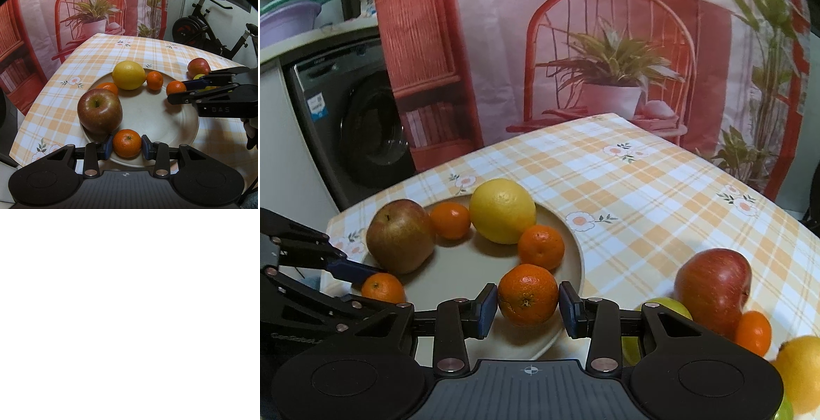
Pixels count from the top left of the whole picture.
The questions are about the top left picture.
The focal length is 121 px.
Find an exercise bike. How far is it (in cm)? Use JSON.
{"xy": [201, 30], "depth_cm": 87.9}
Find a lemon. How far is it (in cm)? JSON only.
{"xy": [129, 75], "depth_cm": 20.0}
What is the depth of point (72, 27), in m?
0.406
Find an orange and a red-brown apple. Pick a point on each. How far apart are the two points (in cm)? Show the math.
Orange: pixel (127, 143), depth ~ 13.2 cm
Red-brown apple: pixel (99, 111), depth ~ 13.9 cm
Difference across the image ~ 4.8 cm
Depth difference = 13.9 - 13.2 = 0.7 cm
Total distance = sqrt(difference across the image**2 + depth difference**2) = sqrt(4.8**2 + 0.7**2) = 4.9 cm
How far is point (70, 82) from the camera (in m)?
0.259
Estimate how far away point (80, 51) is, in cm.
36.1
